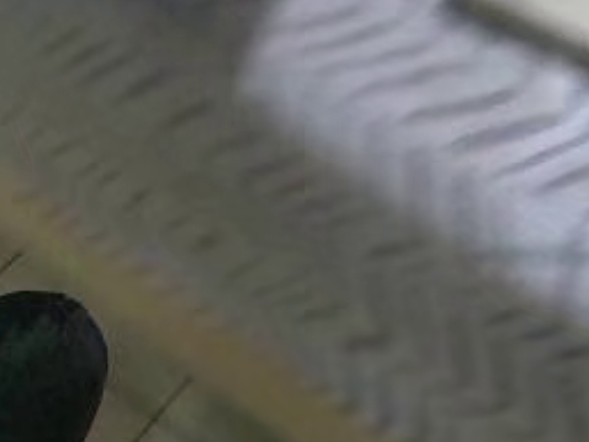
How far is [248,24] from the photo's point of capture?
0.345 meters

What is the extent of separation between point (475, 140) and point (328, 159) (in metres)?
0.062

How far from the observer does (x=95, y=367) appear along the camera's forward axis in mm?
106

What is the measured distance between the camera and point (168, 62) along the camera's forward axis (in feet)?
1.208

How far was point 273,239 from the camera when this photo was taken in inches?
15.83

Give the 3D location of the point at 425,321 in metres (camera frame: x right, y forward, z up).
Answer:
(0.052, 0.367, -0.040)

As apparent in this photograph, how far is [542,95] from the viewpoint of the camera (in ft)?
0.947

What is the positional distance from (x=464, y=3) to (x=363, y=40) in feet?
0.118

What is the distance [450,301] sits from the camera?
346 millimetres

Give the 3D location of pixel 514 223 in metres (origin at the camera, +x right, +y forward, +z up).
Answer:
(0.070, 0.295, -0.001)

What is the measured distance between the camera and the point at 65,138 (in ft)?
1.525

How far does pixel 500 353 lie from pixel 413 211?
0.069 metres

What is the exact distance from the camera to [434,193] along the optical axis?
31.2 cm

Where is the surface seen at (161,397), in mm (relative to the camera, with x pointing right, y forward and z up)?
(-112, 774, -149)

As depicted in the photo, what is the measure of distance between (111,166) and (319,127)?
0.520 feet

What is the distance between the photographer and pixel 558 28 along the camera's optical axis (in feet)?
0.971

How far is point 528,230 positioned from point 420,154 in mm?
43

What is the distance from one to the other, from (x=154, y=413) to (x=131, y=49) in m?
0.456
